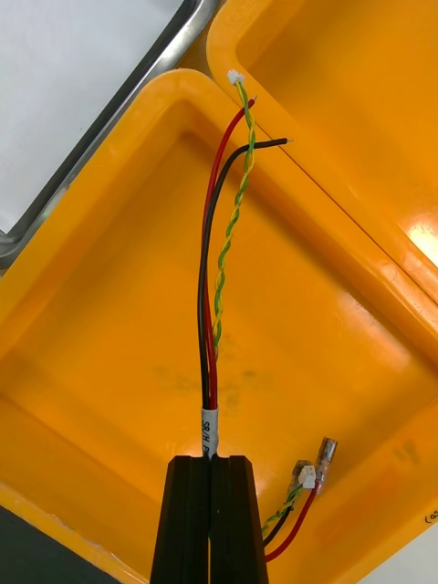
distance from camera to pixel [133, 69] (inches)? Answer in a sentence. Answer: Its depth is about 9.5 in.
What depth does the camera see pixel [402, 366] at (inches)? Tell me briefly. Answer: Looks like 11.8 in.
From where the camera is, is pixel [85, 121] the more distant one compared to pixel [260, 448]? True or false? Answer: false
